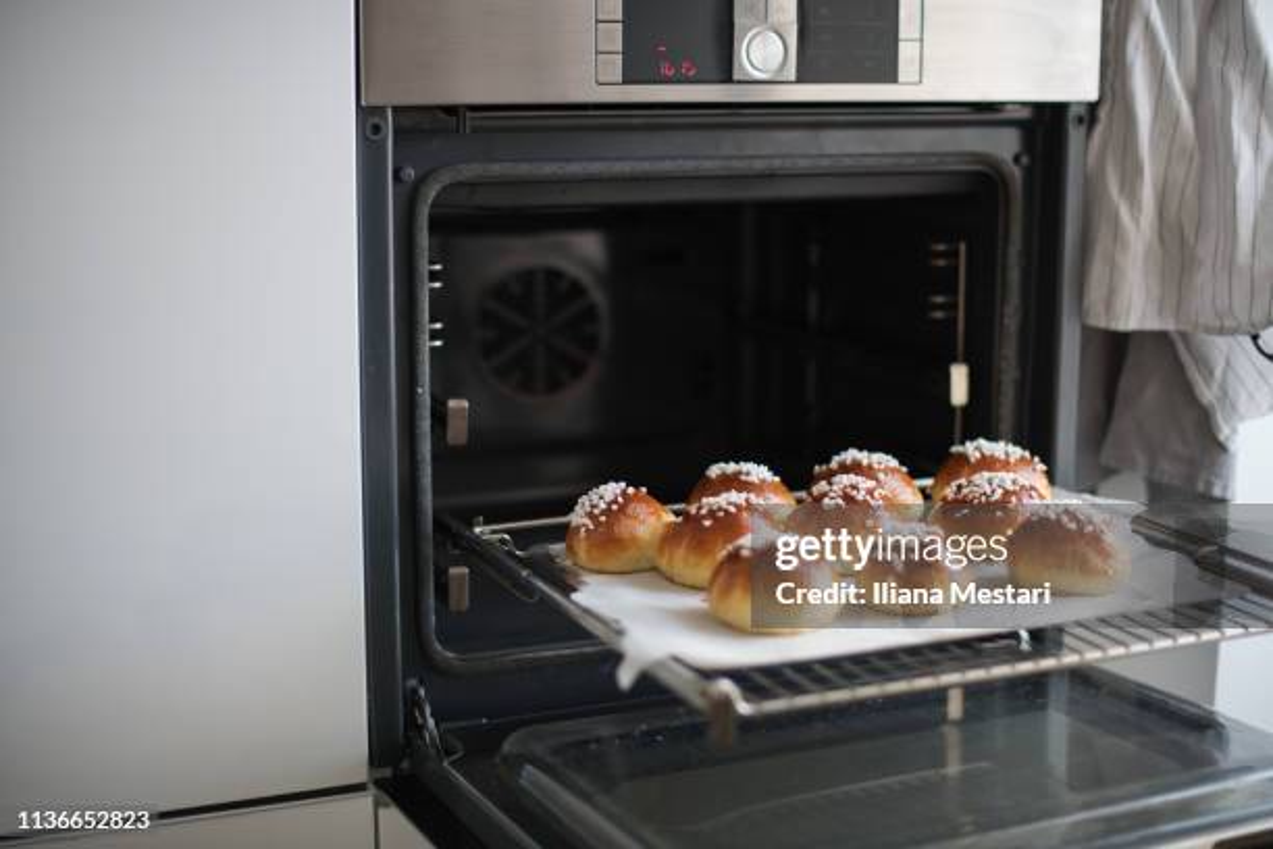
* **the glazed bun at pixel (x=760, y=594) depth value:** 191 centimeters
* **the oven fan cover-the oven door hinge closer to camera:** The oven door hinge
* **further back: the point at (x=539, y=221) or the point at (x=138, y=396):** The point at (x=539, y=221)
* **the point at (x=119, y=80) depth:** 197 centimeters
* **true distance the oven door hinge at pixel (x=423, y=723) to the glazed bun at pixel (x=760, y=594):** 36 centimeters
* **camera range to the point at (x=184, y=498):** 203 centimeters
